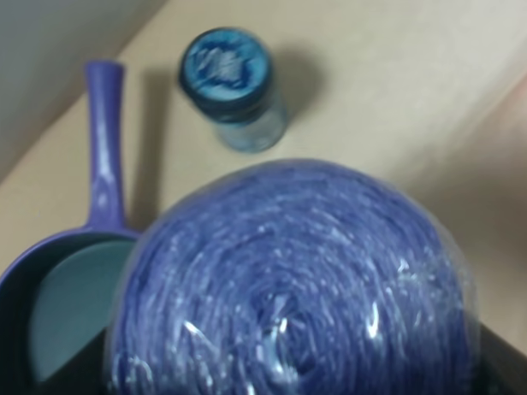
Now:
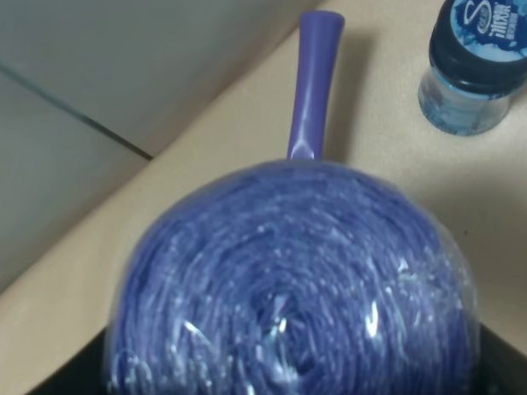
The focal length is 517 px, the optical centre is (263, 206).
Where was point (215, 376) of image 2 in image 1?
moved
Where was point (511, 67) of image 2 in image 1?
[239, 102]
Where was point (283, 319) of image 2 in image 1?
moved
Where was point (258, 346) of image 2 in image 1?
moved
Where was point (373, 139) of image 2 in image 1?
[181, 164]
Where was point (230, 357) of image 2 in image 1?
moved
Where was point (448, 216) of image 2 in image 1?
hidden
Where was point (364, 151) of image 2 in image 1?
[175, 175]
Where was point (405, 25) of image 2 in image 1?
hidden
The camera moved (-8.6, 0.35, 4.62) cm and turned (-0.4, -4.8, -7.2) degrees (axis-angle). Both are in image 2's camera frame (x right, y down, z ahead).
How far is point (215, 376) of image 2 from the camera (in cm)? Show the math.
Same point in image 1: it moved, so can't triangulate
Depth by eye ≈ 7.2 cm
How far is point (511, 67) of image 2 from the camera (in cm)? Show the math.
Same point in image 1: (239, 102)
Lens distortion: small
With the camera's turn undone = (239, 102) rotated by (0.4, 4.8, 7.2) degrees = (296, 99)
Disparity in x = 296 - 511 = -215 px
Pixels from centre = 296 - 263 = 33 px
Depth = (focal length · move right - pixels from centre · move ahead) / disparity = (517 · (-8.6) - 33 · 4.62) / (-215) = (-4446.2 - 152.46) / (-215) = -4598.66 / (-215) = 21.4 cm
